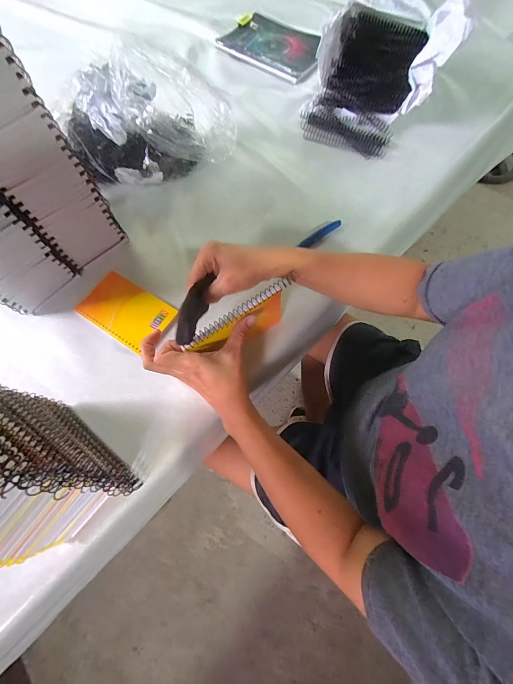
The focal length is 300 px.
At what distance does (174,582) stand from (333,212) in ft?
3.77

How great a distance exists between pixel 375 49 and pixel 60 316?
2.350 feet

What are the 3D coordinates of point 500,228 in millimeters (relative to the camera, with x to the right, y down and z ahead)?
(1147, -532, 1417)

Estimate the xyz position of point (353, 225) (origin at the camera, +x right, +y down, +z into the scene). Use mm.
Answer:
(153, -184, 476)

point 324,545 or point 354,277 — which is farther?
point 354,277

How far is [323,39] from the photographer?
0.52 m

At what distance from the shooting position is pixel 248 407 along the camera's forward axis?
343 millimetres

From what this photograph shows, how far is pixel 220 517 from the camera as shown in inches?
40.86

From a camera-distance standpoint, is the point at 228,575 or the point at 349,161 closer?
the point at 349,161

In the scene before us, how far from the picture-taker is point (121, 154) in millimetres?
466

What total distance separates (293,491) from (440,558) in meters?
0.14

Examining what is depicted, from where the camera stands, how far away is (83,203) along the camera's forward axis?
0.40 metres

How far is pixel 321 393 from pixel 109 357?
521 millimetres

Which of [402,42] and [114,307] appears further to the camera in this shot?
[402,42]

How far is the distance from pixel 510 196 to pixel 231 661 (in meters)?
2.22

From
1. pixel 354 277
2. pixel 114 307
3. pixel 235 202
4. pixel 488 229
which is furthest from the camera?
pixel 488 229

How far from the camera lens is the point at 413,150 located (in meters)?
0.53

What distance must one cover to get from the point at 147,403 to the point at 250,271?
0.21m

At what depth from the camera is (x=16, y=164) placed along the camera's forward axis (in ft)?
1.05

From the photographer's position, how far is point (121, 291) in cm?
44.2

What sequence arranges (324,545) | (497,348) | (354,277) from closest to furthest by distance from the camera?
1. (497,348)
2. (324,545)
3. (354,277)

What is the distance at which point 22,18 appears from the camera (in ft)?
2.45

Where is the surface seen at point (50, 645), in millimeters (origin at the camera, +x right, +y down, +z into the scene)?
(-604, 889, 883)
